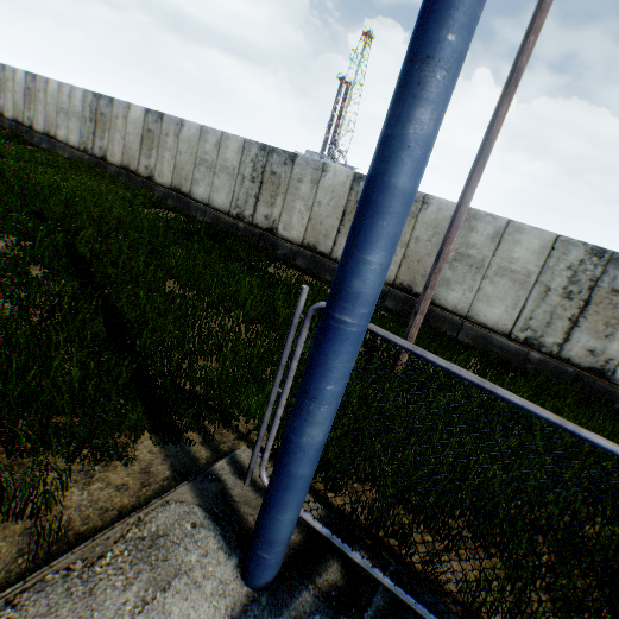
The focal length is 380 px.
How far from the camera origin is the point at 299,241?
44.4 feet

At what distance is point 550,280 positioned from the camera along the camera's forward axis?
30.7 ft

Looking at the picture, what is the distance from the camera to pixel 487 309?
10288mm

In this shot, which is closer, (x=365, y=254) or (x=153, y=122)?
(x=365, y=254)

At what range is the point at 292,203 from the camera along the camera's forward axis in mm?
13493

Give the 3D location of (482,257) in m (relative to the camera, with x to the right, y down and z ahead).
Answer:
(4.81, -1.45, 10.20)

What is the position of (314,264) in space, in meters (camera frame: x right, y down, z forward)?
(0.20, -1.58, 13.26)

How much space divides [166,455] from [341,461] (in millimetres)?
2021

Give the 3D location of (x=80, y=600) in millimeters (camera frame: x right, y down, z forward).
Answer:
(-1560, 1992, 2722)

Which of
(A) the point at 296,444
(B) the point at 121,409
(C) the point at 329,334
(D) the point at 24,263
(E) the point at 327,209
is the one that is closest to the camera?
(C) the point at 329,334

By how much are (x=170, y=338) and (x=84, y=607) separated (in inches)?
161

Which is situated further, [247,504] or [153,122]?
[153,122]

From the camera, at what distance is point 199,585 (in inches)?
118

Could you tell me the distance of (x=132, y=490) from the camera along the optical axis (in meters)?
3.83

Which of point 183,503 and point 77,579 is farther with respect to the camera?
point 183,503

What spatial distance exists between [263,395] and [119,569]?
2.70 metres

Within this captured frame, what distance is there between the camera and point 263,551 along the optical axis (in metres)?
2.93

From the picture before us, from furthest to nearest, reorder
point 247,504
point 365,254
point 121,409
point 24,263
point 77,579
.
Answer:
point 24,263 > point 121,409 > point 247,504 > point 77,579 > point 365,254

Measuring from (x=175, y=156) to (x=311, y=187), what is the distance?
714cm

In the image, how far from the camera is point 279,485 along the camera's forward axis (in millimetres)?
2732

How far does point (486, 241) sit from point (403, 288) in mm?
2720

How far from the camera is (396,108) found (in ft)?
6.44

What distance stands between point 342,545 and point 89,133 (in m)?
22.6
